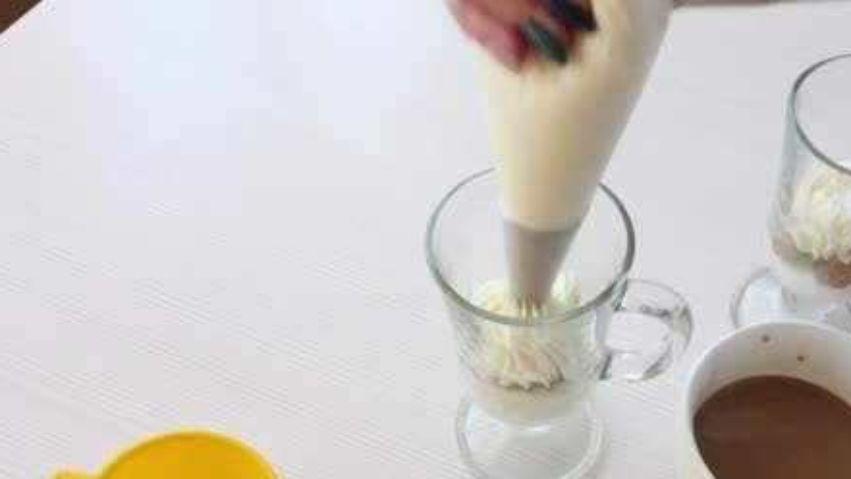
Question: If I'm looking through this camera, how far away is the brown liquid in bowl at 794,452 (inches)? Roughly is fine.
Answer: 24

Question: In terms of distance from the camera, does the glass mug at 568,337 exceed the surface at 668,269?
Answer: nope

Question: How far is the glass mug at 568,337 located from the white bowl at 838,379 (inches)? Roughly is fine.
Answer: 5

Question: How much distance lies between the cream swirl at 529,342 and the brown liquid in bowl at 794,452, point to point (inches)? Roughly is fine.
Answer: 5

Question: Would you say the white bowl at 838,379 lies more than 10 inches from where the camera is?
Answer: yep

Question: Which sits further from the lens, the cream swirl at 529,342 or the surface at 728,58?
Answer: surface at 728,58

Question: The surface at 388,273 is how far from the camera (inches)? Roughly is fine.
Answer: 28

